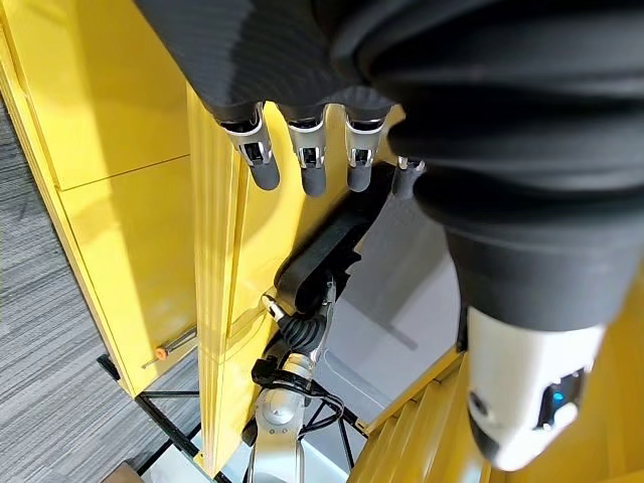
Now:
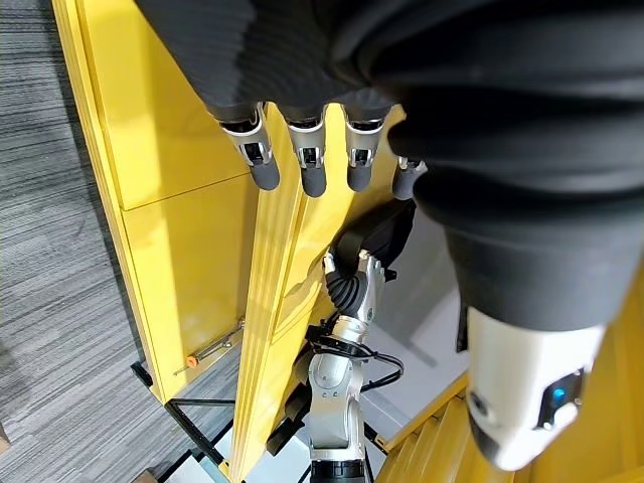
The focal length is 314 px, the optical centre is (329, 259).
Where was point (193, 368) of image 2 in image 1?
[163, 360]
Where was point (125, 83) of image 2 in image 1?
[47, 39]
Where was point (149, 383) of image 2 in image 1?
[117, 377]
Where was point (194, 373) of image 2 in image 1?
[165, 365]
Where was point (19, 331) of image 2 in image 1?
out of view
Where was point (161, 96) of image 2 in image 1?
[94, 55]
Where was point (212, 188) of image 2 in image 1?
[168, 166]
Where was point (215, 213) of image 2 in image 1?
[174, 194]
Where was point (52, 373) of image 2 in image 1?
[7, 370]
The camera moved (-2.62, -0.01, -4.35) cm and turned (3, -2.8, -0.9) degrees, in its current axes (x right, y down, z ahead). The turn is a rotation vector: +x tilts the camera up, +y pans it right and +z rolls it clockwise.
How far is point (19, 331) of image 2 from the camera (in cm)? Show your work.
Match in image 1: out of view, so can't triangulate
Estimated depth ≈ 72.8 cm
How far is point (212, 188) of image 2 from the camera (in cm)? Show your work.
Match in image 1: (168, 166)
Lens distortion: small
With the camera's turn undone = (168, 166) rotated by (-3, 2.8, 0.9) degrees = (190, 183)
Disparity in x = 190 − 212 = -22 px
Pixels from centre = 190 − 329 = -139 px
Depth = (focal length × move right − pixels from centre × move ahead) / disparity = (314 × (-2.62) − (-139) × (-4.35)) / (-22) = (-822.68 − 604.65) / (-22) = -1427.33 / (-22) = 64.9 cm
